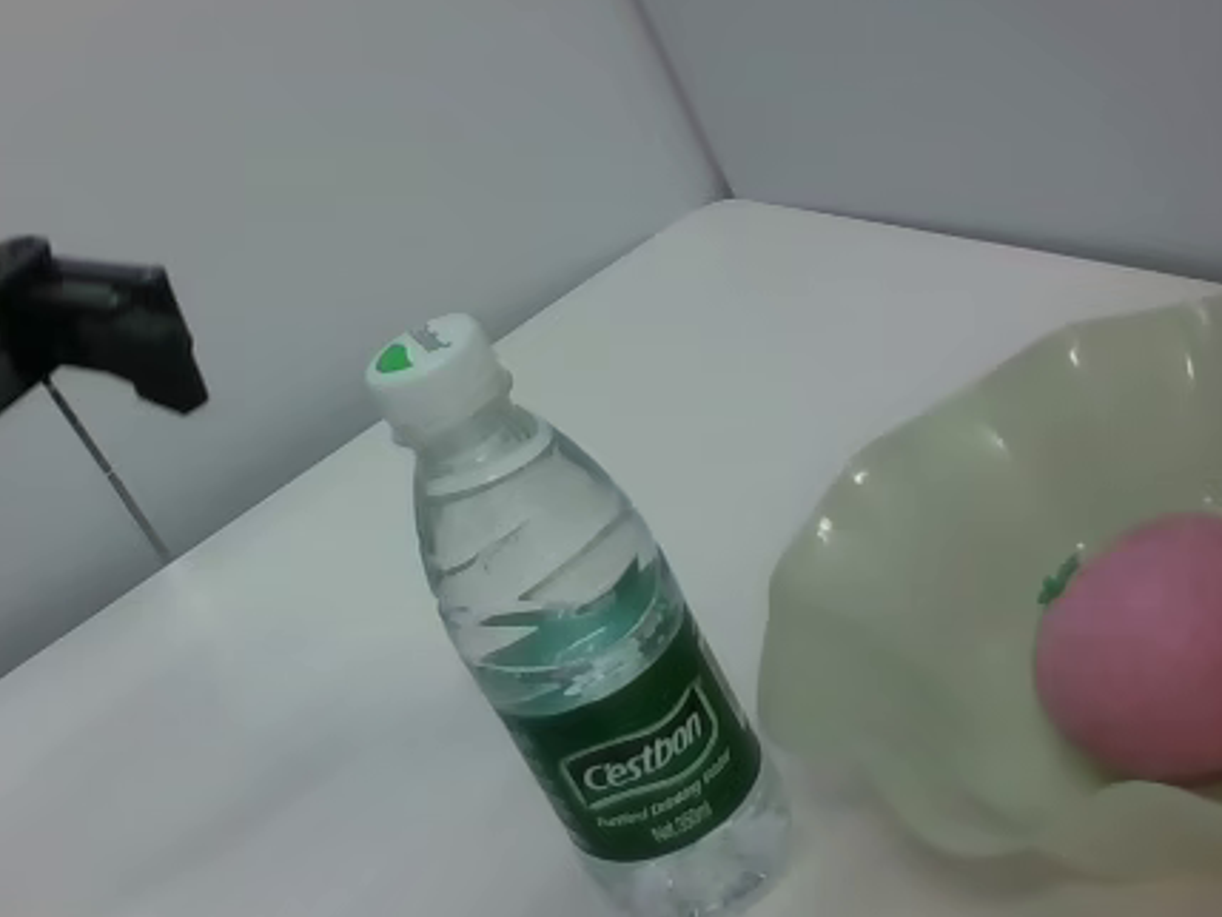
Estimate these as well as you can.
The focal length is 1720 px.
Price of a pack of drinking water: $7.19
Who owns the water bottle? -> Can't tell from the photo.
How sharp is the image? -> Somewhat soft and slightly blurry.
Give your best guess for how wide the bottle seen at (602, 645) is. -> around 5.7 cm
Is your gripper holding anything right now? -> No, nothing visible.
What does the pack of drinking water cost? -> The pack of drinking water costs $7.19.
